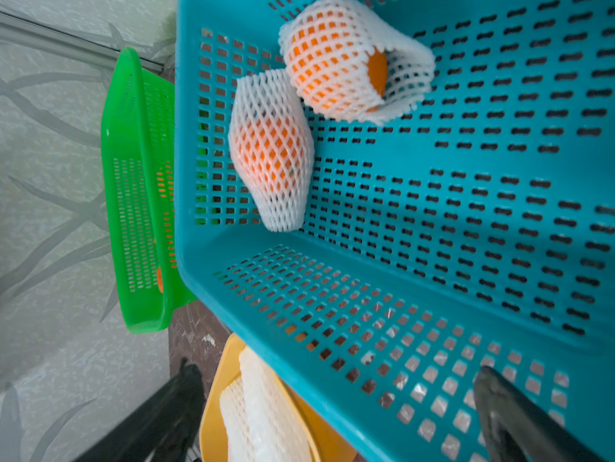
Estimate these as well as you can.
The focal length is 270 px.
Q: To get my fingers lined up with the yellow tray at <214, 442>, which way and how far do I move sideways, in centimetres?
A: Left 15.8 centimetres
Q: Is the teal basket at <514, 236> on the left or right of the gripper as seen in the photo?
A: Right
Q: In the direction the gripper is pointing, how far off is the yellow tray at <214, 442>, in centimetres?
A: Roughly 13.1 centimetres
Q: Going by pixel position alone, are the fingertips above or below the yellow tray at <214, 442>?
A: Above
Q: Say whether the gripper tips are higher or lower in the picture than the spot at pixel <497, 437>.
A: Higher
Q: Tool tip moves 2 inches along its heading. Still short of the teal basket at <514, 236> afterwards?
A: Yes
